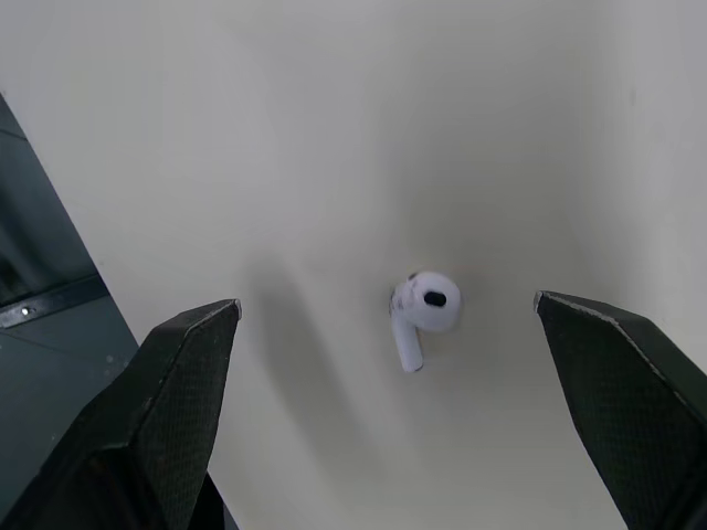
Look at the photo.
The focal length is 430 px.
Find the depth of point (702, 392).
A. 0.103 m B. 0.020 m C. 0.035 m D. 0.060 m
D

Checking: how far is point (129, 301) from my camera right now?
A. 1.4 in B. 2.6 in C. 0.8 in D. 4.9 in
D

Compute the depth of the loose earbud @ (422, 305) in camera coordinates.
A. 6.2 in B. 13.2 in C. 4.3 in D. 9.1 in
C

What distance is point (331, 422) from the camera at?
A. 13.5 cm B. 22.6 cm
A

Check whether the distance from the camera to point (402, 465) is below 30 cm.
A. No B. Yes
B

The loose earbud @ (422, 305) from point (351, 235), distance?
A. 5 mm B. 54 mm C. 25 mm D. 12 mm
C

